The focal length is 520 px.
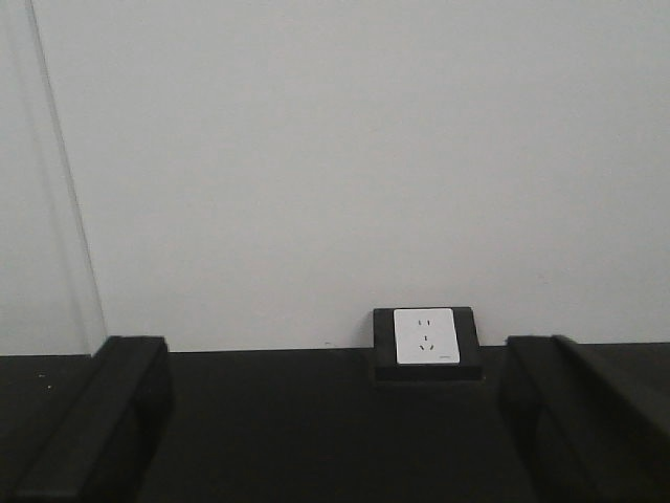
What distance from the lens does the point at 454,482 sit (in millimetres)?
550

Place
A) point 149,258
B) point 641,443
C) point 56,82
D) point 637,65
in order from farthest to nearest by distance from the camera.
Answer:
point 149,258
point 56,82
point 637,65
point 641,443

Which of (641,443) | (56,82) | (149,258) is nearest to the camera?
(641,443)

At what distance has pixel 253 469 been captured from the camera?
580mm

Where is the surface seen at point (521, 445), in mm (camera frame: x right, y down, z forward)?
(37, 42, 103)

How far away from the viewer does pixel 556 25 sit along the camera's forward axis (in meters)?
0.648

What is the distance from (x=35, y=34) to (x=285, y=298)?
0.492 metres

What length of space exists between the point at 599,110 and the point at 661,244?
0.217 m

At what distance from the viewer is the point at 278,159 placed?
0.719 meters

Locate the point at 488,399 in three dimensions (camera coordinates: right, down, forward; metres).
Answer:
(0.199, 0.215, 0.673)

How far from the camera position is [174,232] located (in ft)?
2.497

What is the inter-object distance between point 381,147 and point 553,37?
252 mm

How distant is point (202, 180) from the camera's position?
734 mm

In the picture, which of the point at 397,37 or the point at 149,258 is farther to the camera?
the point at 149,258

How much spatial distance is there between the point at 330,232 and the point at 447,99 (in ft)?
0.800

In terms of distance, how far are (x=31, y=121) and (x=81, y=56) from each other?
11.8cm

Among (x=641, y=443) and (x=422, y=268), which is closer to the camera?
(x=641, y=443)

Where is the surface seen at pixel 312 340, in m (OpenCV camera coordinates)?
(-0.035, 0.166, 0.810)

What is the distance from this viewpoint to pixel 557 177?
0.708 metres

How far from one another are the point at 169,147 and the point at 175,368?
32.8 centimetres

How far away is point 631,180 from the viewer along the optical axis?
2.310 ft

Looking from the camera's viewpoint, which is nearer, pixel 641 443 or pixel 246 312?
pixel 641 443

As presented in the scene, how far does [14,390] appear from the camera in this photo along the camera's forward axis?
0.752m
